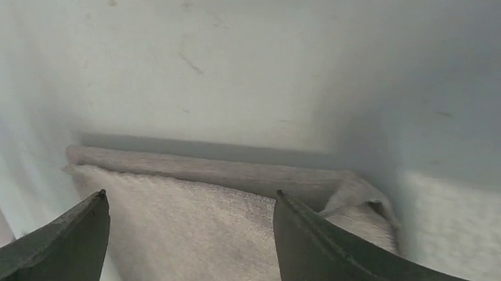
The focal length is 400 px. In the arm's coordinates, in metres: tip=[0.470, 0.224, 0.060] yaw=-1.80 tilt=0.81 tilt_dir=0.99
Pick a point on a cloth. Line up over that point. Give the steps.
Cloth: pixel (192, 204)
Where the gripper would land: (263, 149)
Error right in the image ~ -0.038 m
Error up in the image ~ -0.055 m
Image right, in the arm's axes = (cos(yaw), sin(yaw)) = (cos(-1.80), sin(-1.80)) = (-0.227, -0.974)
Image up, in the arm's axes = (-sin(yaw), cos(yaw)) = (0.974, -0.227)
Move = error right * image right + error up * image up = -0.038 * (-0.227, -0.974) + (-0.055) * (0.974, -0.227) = (-0.045, 0.049) m
Target = tip + move = (0.470, 0.224) + (-0.045, 0.049) = (0.425, 0.273) m
Length of the move = sqrt((-0.045)**2 + 0.049**2) = 0.067 m
Already lined up (within 0.02 m)? 0.067 >= 0.02, so no
